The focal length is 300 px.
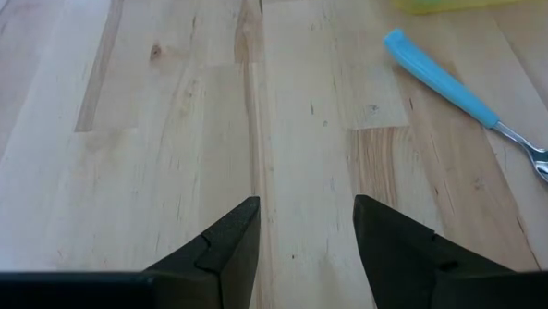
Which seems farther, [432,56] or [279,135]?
[432,56]

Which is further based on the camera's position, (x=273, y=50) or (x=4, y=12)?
(x=4, y=12)

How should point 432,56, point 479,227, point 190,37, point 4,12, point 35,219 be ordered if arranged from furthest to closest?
1. point 4,12
2. point 190,37
3. point 432,56
4. point 35,219
5. point 479,227

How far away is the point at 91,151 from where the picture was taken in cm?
19.3

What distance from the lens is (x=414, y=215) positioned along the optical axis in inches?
6.27

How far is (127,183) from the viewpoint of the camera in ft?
0.59

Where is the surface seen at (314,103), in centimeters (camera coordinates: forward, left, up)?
(19.8, -2.7, 3.4)

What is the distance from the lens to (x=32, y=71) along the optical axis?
0.753ft

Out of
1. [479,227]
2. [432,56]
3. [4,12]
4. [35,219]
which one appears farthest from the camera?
[4,12]

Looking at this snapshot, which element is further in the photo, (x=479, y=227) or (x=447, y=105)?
(x=447, y=105)

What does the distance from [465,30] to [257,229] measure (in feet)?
0.74

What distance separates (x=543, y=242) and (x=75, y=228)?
252 millimetres

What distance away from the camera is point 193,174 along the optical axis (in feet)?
0.59

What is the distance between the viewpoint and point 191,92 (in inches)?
8.24

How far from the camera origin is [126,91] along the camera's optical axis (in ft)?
0.70

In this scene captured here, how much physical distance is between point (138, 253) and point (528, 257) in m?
0.20

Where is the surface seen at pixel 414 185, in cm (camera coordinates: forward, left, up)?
(16.7, -8.0, -1.8)

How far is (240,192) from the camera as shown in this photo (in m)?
0.17

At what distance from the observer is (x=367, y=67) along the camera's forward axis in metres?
0.21

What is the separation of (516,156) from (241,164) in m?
0.16

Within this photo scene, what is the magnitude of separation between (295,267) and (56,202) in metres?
0.14

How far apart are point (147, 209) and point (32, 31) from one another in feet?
0.66

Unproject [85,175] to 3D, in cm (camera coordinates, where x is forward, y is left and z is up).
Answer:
(18.5, 11.6, -1.3)
